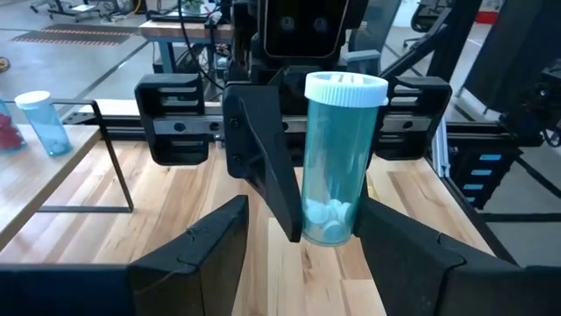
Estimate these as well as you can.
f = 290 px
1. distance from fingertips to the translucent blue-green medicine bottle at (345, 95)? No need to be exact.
5 cm.
